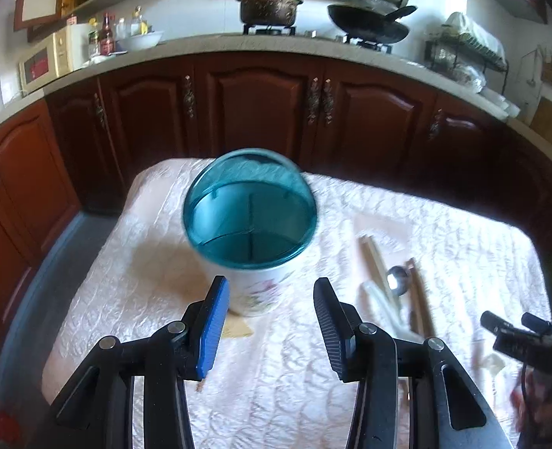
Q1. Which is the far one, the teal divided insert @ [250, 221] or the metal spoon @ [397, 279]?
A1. the metal spoon

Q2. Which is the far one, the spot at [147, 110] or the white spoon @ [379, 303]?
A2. the spot at [147, 110]

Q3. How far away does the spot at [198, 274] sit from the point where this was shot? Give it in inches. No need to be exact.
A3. about 11 inches

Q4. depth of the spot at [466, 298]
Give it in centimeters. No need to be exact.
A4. about 27 centimeters

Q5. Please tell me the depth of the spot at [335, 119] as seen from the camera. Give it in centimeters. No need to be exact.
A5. about 69 centimeters

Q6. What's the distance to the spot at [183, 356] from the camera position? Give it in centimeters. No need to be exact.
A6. about 7 centimeters

